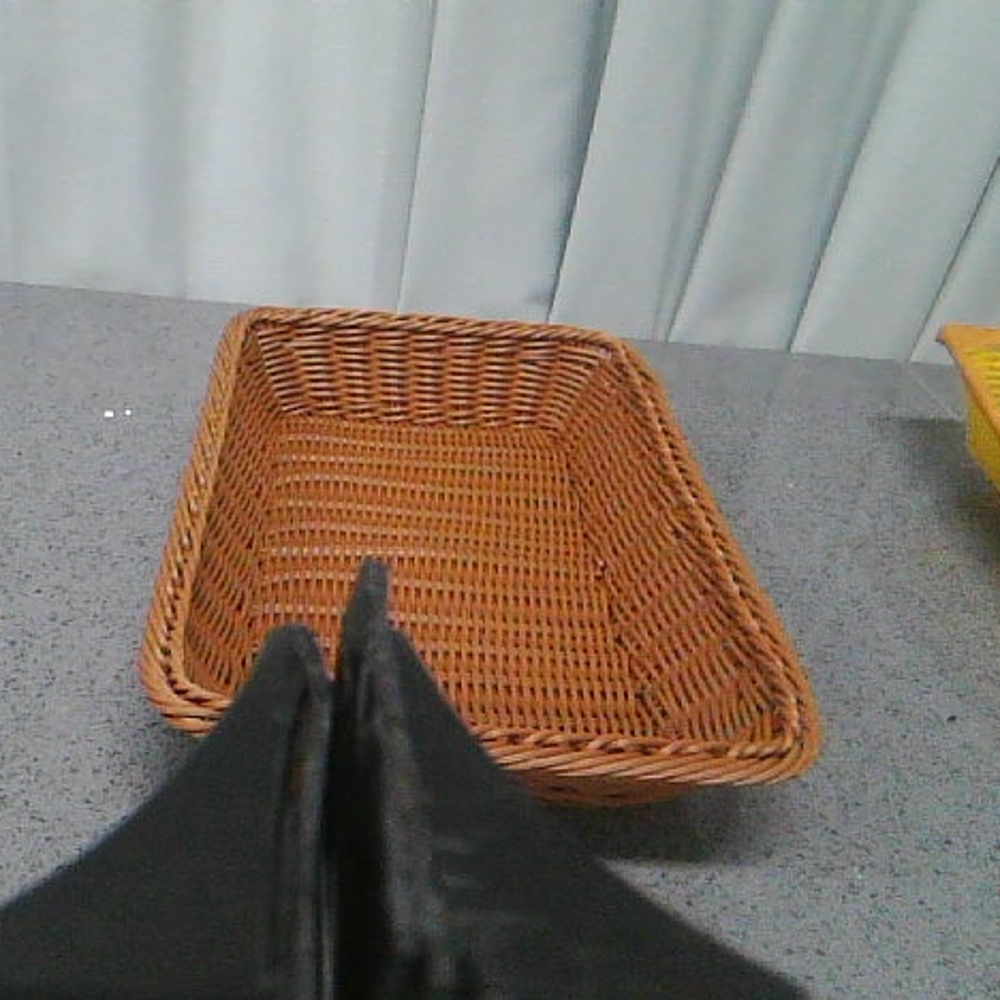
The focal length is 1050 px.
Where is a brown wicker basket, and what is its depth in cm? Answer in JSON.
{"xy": [582, 603], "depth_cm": 50.1}
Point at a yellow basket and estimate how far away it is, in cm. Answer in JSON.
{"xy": [990, 353], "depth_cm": 65.1}
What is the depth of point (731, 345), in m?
0.808
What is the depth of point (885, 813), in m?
0.427
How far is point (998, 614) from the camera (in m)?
0.547
